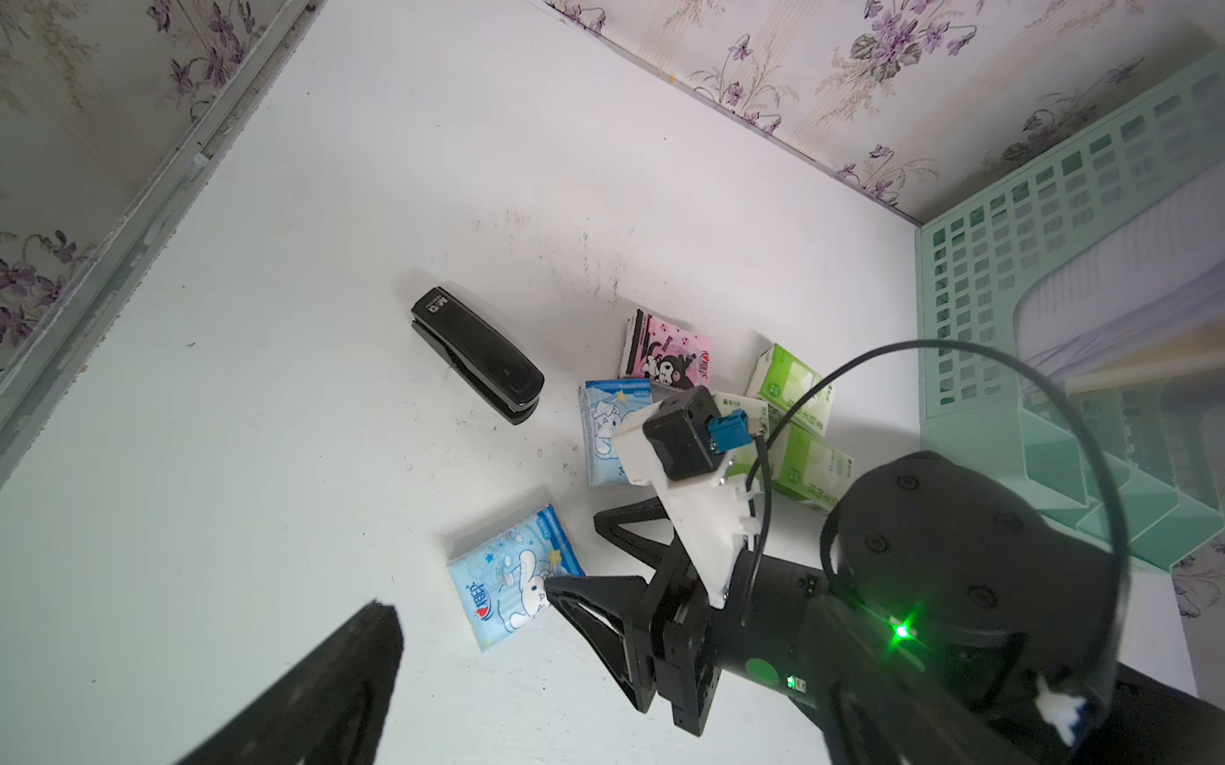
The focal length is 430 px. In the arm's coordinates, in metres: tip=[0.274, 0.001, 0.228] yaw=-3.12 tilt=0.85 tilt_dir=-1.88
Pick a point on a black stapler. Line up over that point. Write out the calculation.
Black stapler: pixel (495, 368)
Where the gripper would land: (494, 559)
Offset right in the image ≈ -0.013 m
Offset up in the image ≈ 0.114 m
Image right, in the arm's axes = (cos(yaw), sin(yaw)) = (cos(-3.12), sin(-3.12)) = (-1.000, -0.022)
Image up, in the arm's axes = (-sin(yaw), cos(yaw)) = (0.022, -1.000)
Move = offset right × image right + offset up × image up = -0.013 × (-1.000, -0.022) + 0.114 × (0.022, -1.000) = (0.016, -0.114) m
Target = tip + move = (0.274, 0.001) + (0.016, -0.114) = (0.290, -0.113) m
Distance to move = √(0.016² + (-0.114)²) = 0.115 m
Lined up already (within 0.02 m)? 0.115 ≥ 0.02, so no
